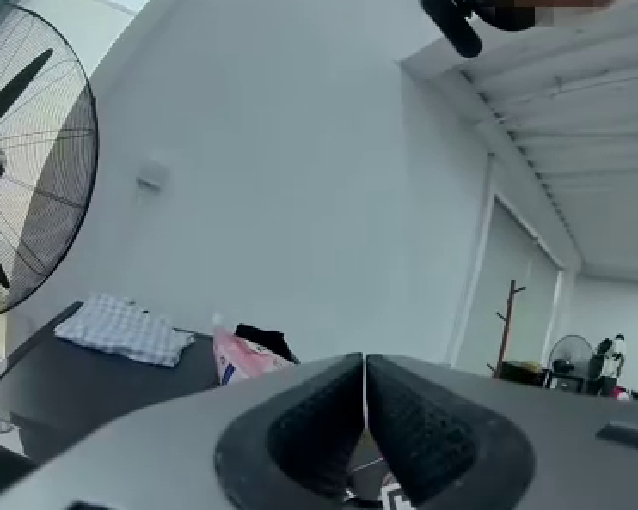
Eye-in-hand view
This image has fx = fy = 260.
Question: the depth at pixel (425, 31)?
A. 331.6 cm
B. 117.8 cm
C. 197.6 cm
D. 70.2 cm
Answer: B

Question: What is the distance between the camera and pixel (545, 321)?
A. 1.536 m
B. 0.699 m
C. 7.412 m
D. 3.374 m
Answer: D

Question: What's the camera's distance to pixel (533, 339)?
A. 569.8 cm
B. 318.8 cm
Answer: B

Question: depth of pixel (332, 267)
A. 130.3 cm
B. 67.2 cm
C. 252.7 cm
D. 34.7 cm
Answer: A

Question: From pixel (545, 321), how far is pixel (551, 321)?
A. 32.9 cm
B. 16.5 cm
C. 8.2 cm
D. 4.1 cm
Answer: A

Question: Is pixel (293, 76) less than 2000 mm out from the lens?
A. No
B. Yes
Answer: B

